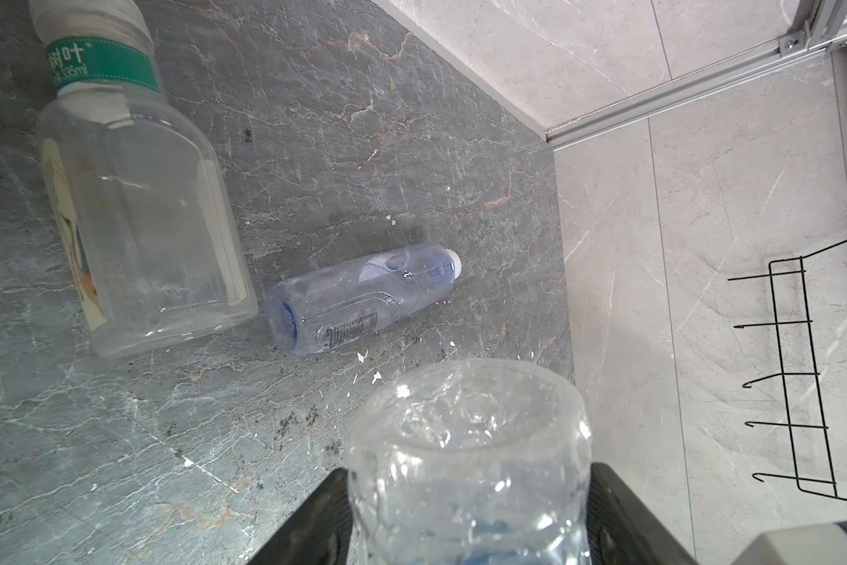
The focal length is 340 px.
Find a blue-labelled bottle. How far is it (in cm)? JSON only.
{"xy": [329, 305], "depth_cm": 22.6}
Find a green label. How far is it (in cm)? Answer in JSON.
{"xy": [83, 58], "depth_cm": 15.5}
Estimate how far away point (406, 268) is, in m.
0.30
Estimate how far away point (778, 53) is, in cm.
53.6
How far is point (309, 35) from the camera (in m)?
0.29
